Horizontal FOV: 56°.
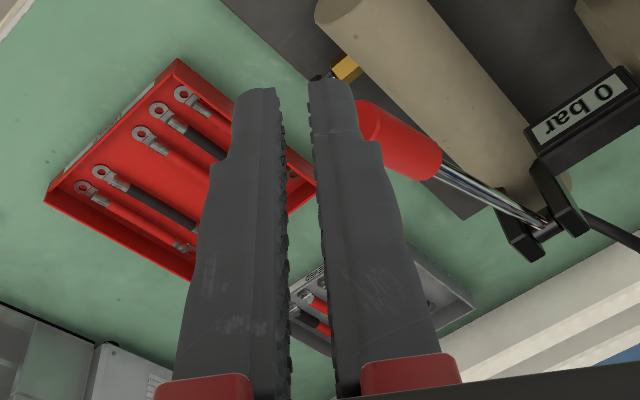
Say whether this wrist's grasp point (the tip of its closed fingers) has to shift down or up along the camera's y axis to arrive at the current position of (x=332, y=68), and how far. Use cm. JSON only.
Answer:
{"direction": "up", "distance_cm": 8.2}

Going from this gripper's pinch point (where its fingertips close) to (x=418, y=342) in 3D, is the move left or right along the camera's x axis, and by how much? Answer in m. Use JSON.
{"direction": "right", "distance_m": 0.020}

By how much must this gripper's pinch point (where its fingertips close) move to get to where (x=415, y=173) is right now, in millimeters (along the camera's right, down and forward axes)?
(55, 11, 142)

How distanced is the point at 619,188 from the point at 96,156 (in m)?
0.58

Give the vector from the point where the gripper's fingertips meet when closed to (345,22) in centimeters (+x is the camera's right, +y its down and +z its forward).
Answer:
(2.5, -10.2, 26.6)

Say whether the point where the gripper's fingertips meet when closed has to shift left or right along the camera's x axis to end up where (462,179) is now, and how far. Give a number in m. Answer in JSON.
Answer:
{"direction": "right", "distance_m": 0.091}

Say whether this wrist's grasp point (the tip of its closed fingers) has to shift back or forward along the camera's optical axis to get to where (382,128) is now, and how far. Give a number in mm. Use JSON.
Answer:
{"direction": "forward", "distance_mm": 99}

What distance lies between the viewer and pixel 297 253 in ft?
2.37

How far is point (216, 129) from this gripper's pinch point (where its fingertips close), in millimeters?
432

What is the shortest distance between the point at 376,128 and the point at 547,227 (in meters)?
0.31

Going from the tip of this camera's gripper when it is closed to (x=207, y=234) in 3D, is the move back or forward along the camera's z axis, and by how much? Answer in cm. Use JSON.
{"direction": "back", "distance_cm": 5.8}

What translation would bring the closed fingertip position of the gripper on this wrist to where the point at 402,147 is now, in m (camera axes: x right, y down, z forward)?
(0.045, 0.000, 0.117)

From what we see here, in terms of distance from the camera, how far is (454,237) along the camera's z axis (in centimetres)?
72.9

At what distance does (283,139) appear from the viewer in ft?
0.53

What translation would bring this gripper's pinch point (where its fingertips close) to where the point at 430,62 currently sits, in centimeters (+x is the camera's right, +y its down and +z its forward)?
(9.1, -8.0, 29.4)

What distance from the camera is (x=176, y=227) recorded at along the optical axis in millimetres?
669

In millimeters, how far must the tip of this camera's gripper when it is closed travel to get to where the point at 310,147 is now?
450

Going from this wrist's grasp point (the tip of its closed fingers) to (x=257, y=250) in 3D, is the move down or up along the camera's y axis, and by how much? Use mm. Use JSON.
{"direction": "down", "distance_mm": 33}

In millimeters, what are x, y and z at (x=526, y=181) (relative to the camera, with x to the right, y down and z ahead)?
(188, -17, 552)
